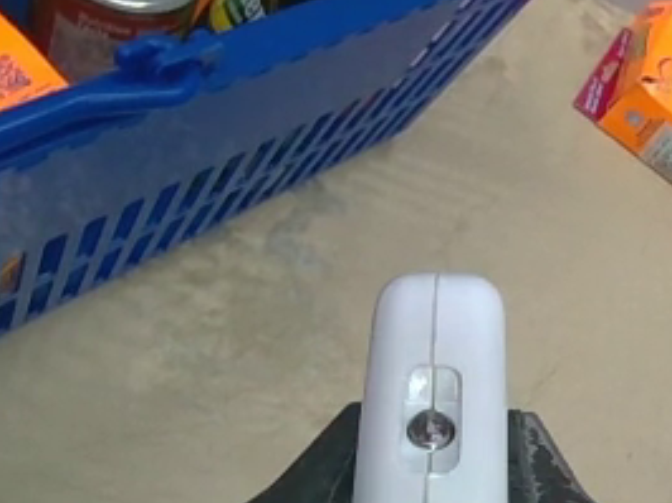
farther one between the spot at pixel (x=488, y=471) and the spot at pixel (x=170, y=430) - the spot at pixel (x=170, y=430)
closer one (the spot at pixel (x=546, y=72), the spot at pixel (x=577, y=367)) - the spot at pixel (x=577, y=367)
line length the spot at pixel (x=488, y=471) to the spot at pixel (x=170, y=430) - 0.34 m
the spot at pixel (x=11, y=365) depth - 0.43 m
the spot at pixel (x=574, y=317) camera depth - 0.53 m
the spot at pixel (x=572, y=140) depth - 0.60 m
